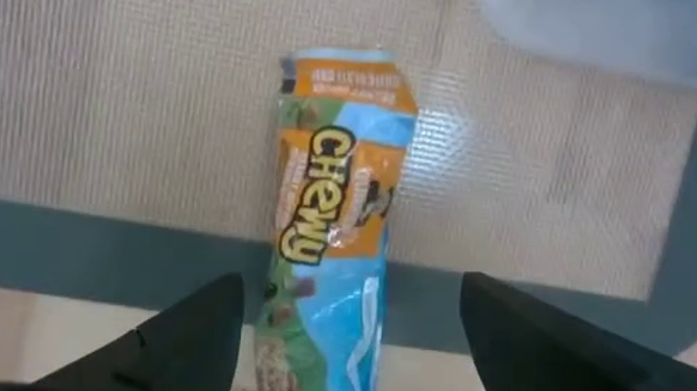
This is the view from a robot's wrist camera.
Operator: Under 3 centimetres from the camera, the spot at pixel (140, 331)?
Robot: no
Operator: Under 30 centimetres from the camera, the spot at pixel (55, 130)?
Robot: yes
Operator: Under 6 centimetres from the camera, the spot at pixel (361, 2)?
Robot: no
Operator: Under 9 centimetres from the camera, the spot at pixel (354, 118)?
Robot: no
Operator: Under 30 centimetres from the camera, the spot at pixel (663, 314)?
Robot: yes
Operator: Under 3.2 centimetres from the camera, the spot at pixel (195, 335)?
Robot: no
